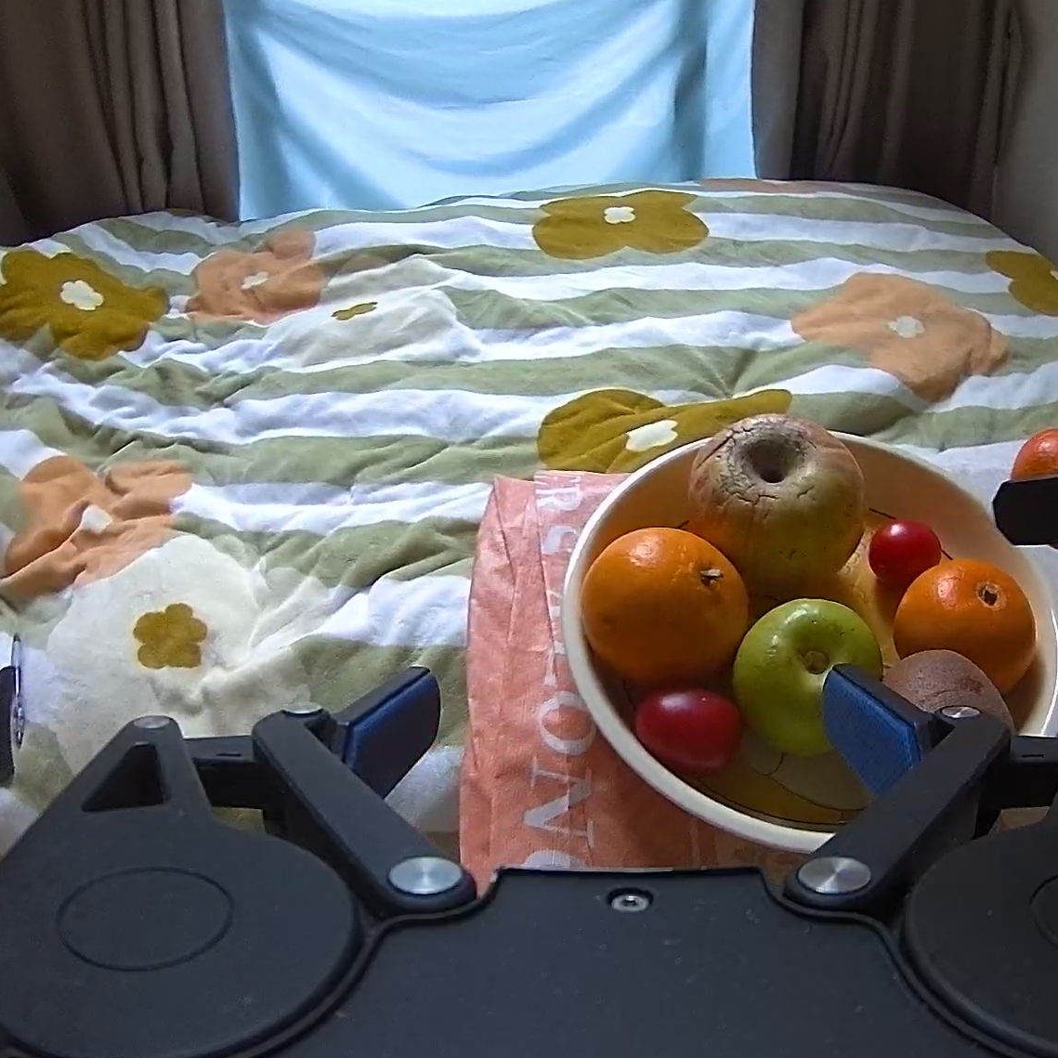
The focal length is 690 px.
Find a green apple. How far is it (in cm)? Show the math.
Location: (799, 673)
Opposite edges: (758, 739), (844, 606)
Size in pixels = sqrt((844 - 758)^2 + (739 - 606)^2) = 158 px
True size: about 5.2 cm
Depth = focal length * true size / size in pixels = 690 * 5.2 / 158 = 22.7 cm
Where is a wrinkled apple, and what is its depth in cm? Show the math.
Location: (776, 506)
Opposite edges: (714, 436), (844, 564)
Size in pixels = sqrt((844 - 714)^2 + (564 - 436)^2) = 182 px
True size: about 7.1 cm
Depth = focal length * true size / size in pixels = 690 * 7.1 / 182 = 26.9 cm
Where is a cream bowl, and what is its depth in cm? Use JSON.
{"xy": [1050, 618], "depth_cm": 24.0}
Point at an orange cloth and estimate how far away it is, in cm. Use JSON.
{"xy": [515, 618], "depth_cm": 27.4}
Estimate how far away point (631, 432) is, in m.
0.654
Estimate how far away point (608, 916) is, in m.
0.059
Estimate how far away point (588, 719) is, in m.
0.243
